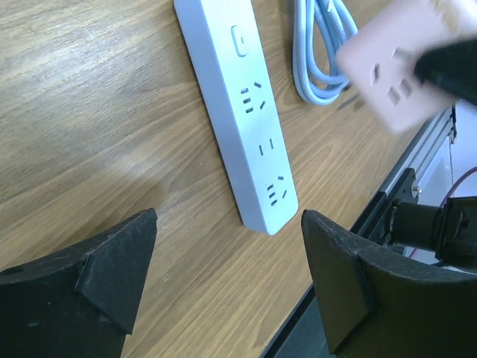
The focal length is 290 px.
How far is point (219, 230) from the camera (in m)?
0.22
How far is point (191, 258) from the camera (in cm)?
20.7
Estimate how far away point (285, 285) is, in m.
0.28
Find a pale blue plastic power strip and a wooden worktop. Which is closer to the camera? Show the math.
Pale blue plastic power strip: at (256, 127), depth ≈ 19.8 cm
Wooden worktop: at (97, 112), depth ≈ 15.7 cm
Depths: 15.7 < 19.8
Closer: wooden worktop
